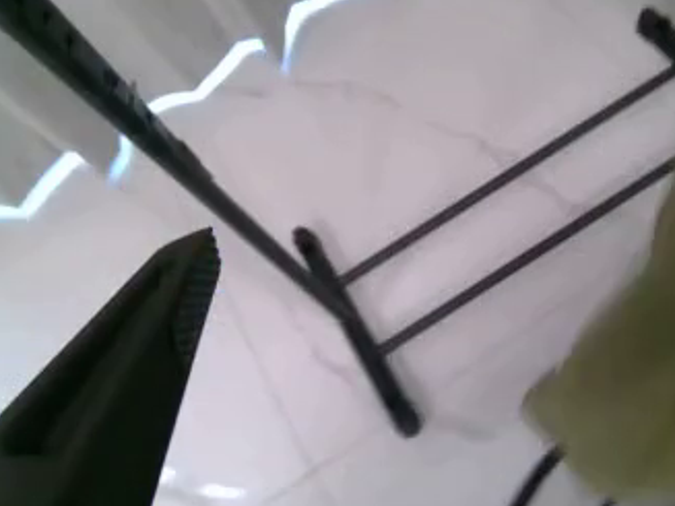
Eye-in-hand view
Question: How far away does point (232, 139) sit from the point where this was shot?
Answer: 136.0 centimeters

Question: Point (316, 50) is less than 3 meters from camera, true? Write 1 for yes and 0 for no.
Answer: 1

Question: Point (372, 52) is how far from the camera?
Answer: 133.2 centimeters

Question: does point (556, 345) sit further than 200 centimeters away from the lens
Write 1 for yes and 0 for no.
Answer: 0

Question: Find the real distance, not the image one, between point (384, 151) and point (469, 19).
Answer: 32.1 centimeters

